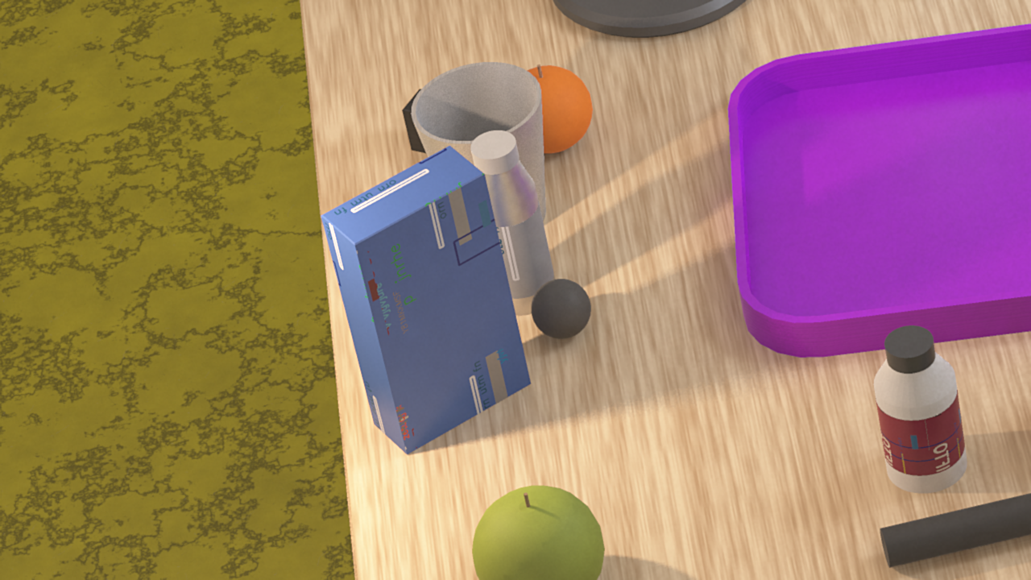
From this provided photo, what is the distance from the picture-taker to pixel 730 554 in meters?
2.675

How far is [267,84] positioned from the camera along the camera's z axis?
171.95 inches

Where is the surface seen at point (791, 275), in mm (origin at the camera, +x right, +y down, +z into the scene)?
(183, -9, 2864)

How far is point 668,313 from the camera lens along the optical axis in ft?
9.386

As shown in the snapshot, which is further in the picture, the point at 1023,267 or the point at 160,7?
the point at 160,7

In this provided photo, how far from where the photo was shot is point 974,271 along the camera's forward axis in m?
2.837

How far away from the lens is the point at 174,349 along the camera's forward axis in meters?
4.071

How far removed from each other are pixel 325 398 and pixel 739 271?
1195 millimetres

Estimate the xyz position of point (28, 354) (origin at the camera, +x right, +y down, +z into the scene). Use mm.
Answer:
(-463, 61, 4102)

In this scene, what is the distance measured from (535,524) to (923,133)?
1.635ft

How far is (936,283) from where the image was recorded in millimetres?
2834

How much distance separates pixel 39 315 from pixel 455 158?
4.845 feet

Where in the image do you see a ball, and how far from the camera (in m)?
[561,308], 2.832 m

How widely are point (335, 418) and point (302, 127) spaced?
1.470 ft

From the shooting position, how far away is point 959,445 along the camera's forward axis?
267.9 cm

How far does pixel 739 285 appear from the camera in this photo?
2.824 m

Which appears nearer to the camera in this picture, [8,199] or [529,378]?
[529,378]

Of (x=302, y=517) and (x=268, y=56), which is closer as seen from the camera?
(x=302, y=517)
